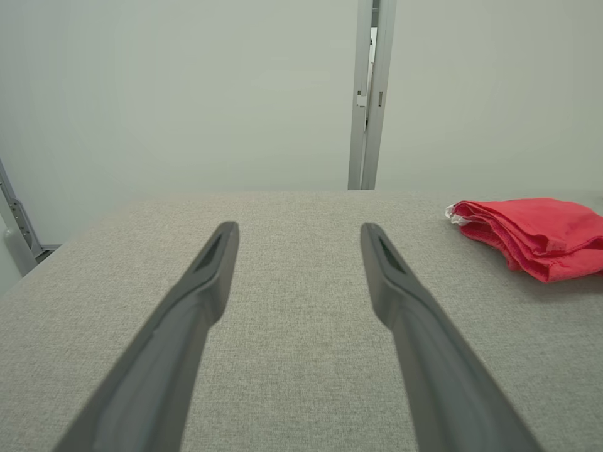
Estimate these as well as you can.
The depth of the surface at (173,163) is 32.2 inches.
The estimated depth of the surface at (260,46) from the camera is 26.9 inches.
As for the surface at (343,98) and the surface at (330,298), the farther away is the surface at (343,98).
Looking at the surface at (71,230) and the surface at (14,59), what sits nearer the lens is the surface at (14,59).
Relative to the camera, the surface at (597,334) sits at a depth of 10.2 inches.
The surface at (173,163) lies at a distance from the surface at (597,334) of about 33.9 inches.
